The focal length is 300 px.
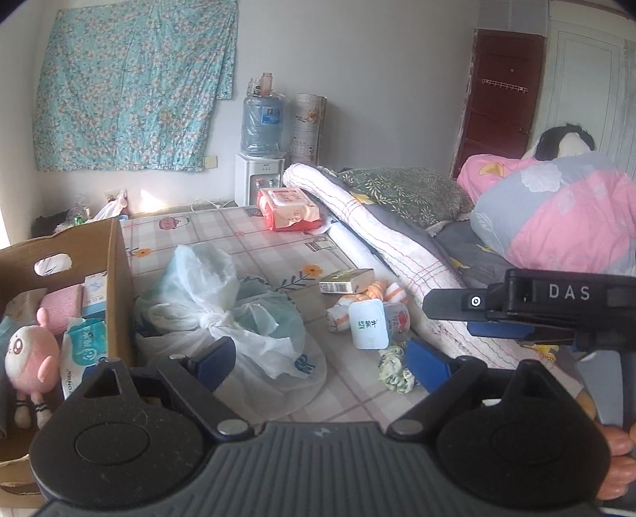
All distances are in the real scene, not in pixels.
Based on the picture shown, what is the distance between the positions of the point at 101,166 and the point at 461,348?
2058 mm

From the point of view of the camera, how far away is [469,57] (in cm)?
217.2

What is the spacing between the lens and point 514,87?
74.03 inches

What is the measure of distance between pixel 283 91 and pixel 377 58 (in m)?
0.835

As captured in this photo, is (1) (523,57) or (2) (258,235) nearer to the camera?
(2) (258,235)

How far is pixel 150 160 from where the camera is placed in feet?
5.250

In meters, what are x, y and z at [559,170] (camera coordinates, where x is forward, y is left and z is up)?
(0.461, -0.519, 0.221)

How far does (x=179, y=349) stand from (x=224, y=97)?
188.7 centimetres

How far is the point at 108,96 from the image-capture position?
1.223m

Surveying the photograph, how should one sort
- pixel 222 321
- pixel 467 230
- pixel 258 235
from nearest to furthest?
pixel 222 321 < pixel 258 235 < pixel 467 230

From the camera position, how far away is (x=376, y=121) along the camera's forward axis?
218.9 centimetres

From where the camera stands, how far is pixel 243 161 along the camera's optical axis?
174.4 cm

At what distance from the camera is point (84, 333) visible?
0.265 m

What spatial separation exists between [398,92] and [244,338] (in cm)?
253.0

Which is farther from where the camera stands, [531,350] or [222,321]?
[531,350]

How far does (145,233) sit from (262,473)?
672 millimetres

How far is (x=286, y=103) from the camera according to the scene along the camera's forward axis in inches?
68.64

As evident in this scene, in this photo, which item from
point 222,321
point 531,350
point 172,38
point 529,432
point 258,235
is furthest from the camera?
point 172,38

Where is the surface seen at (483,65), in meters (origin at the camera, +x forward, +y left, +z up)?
(2.064, -1.615, 2.043)

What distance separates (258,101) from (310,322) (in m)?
1.599

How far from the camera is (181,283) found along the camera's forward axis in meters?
0.302

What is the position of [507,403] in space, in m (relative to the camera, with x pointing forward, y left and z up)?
(0.061, -0.049, -0.034)

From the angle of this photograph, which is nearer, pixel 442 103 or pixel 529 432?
pixel 529 432
